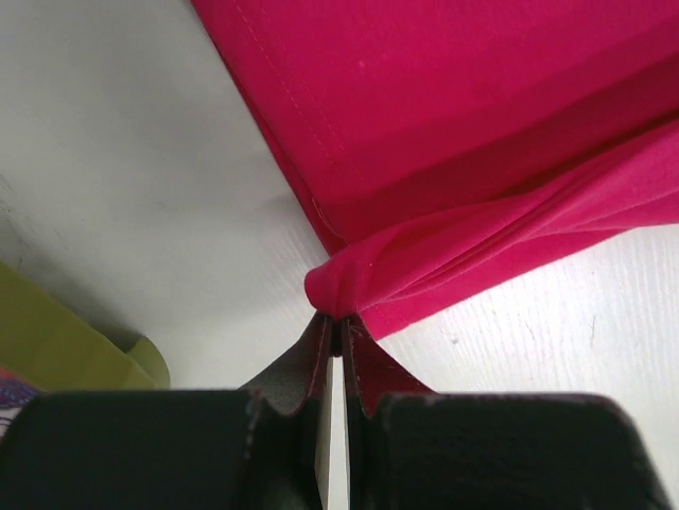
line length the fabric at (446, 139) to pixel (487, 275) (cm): 7.0
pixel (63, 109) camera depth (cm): 15.5
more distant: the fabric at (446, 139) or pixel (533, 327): pixel (533, 327)
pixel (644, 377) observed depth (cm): 25.1
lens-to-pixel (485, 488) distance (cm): 3.0
